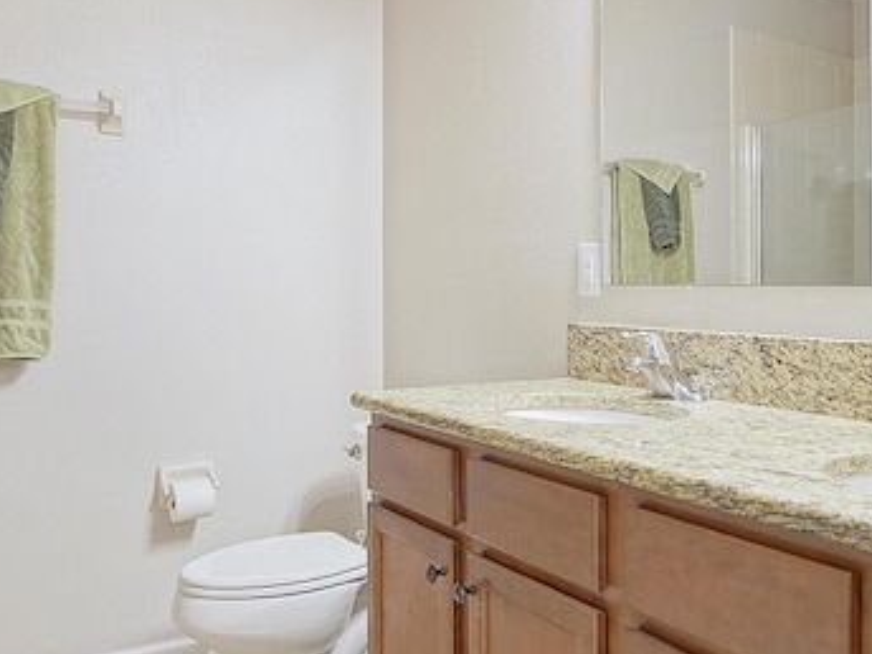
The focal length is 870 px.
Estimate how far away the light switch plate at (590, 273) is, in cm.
208.8
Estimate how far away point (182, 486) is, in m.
2.490
